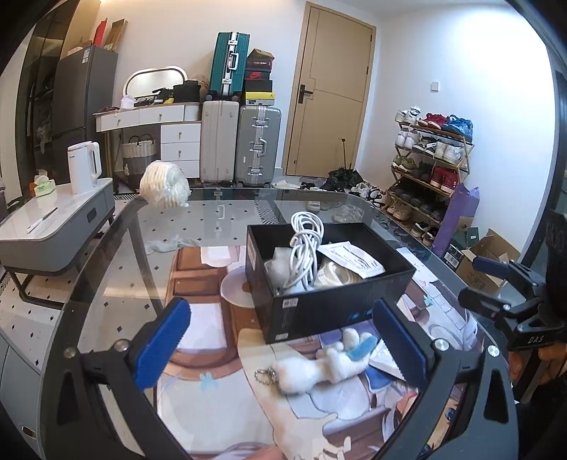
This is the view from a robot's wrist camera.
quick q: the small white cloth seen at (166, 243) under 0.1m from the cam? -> no
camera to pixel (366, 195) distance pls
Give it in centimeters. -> Around 200.8cm.
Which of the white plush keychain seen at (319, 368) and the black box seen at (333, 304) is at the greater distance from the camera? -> The black box, it's more distant.
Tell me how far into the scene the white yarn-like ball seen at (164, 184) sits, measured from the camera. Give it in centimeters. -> Close to 38.8cm.
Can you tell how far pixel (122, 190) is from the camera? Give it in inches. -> Depth: 63.4in.
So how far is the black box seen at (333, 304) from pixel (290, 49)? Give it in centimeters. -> Best guess: 246.0cm.
